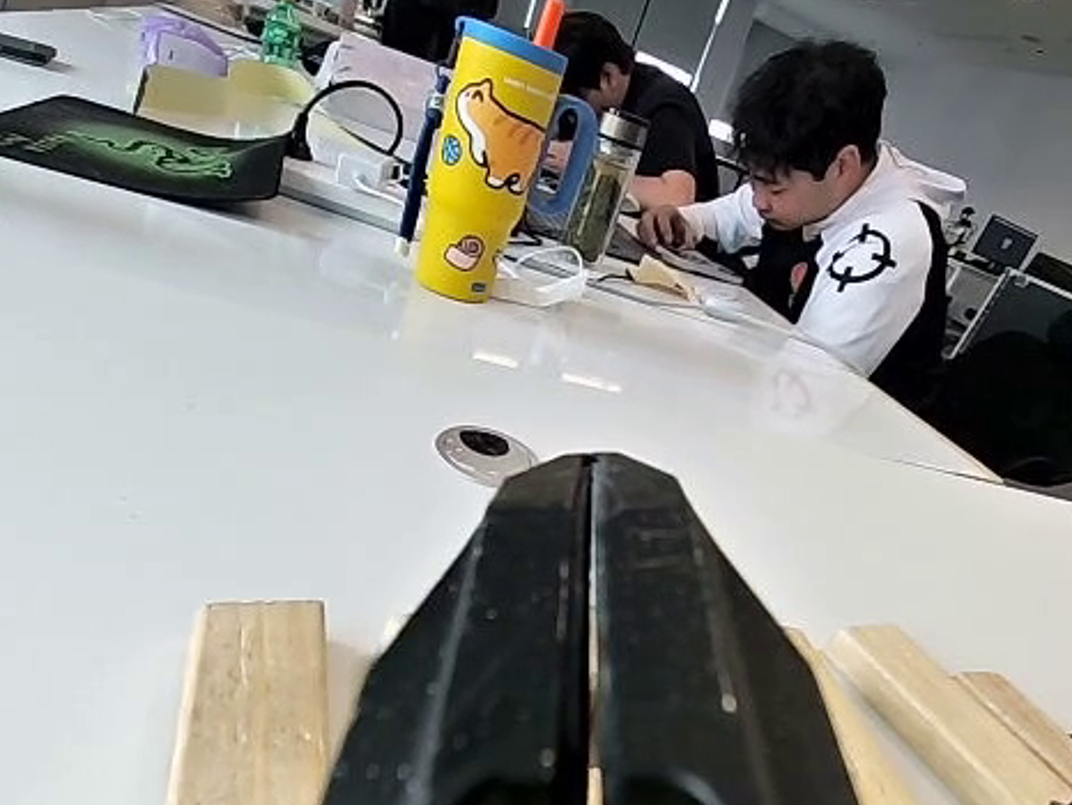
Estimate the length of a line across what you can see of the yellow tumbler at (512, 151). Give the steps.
True size ≈ 20.3 cm
Edge pixels: (481, 300), (535, 43)
Apparent size = sqrt((535 - 481)^2 + (300 - 43)^2) = 263 px
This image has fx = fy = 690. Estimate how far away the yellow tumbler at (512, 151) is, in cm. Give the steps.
Distance from the camera = focal length * true size / apparent size = 690 * 20.3 / 263 = 53.3 cm
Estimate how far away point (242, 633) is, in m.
0.201
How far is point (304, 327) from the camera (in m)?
0.435
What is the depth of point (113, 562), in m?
0.230
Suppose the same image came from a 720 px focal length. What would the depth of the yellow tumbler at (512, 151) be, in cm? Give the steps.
Distance from the camera = focal length * true size / apparent size = 720 * 20.3 / 263 = 55.6 cm
